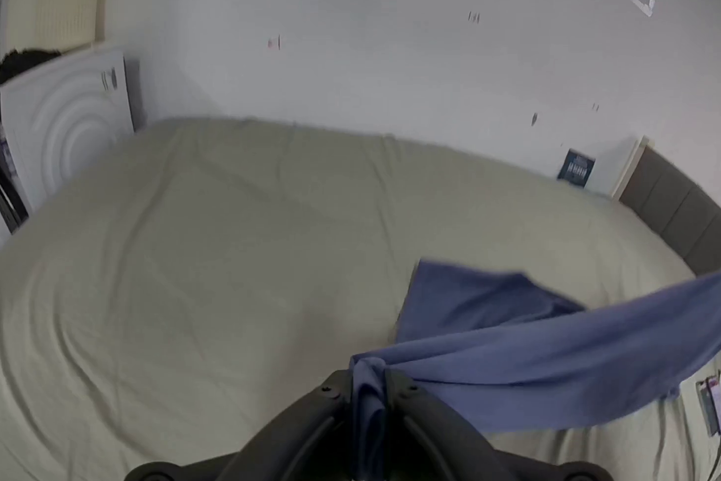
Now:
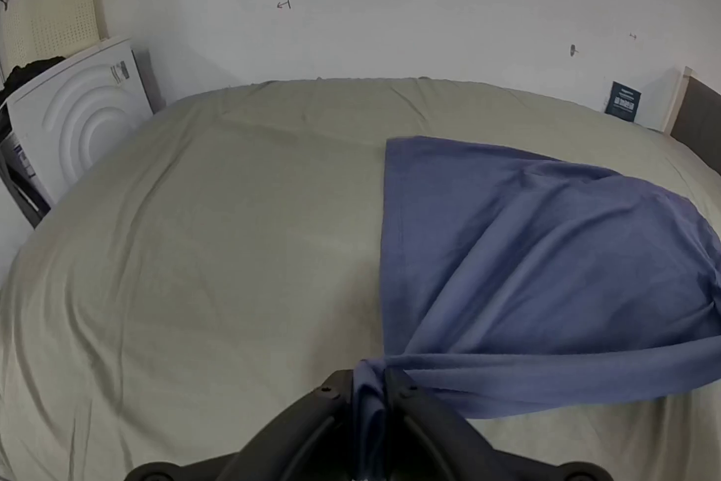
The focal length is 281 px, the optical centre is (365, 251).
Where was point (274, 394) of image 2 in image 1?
[249, 417]
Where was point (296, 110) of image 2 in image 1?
[270, 163]
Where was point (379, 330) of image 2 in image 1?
hidden
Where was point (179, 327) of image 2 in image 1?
[173, 362]
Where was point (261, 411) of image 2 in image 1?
[241, 429]
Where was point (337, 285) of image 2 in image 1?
[296, 342]
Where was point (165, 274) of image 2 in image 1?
[158, 315]
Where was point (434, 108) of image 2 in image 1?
[392, 177]
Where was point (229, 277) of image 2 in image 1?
[214, 326]
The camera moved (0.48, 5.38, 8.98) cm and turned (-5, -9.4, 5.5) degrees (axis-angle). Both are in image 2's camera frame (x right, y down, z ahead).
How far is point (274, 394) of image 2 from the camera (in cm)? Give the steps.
Same point in image 1: (249, 417)
Lens distortion: too large to triangulate
Depth by eye ≈ 17.8 cm
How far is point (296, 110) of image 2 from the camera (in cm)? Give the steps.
Same point in image 1: (270, 163)
Lens distortion: too large to triangulate
Depth by eye ≈ 52.7 cm
